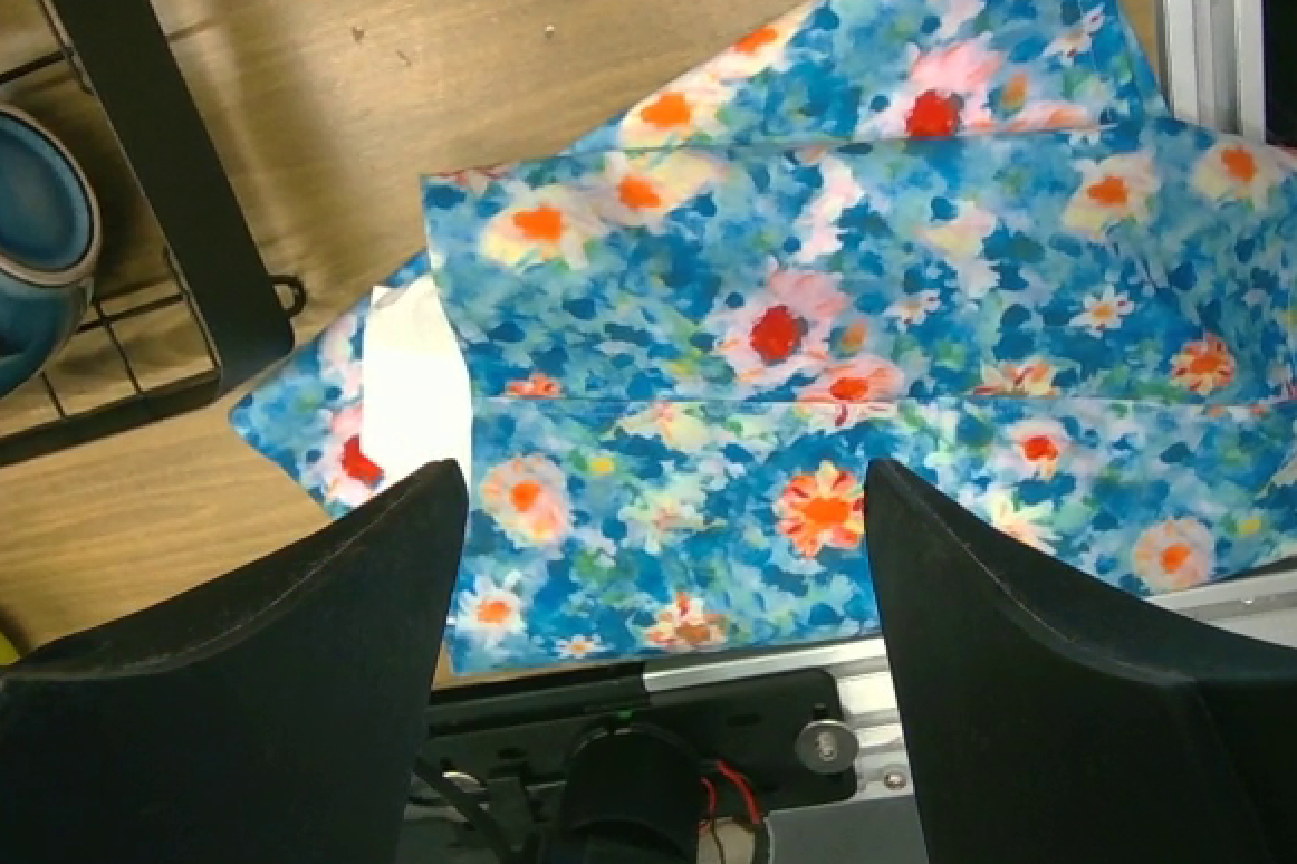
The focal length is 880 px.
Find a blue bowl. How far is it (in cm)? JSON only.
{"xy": [36, 213], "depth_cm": 27.6}
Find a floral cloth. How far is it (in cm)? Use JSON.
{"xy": [1054, 320], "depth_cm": 32.8}
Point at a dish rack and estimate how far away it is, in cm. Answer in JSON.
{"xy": [166, 302], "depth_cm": 33.6}
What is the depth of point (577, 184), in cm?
31.6
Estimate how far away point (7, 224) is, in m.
0.27
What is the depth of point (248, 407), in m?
0.34
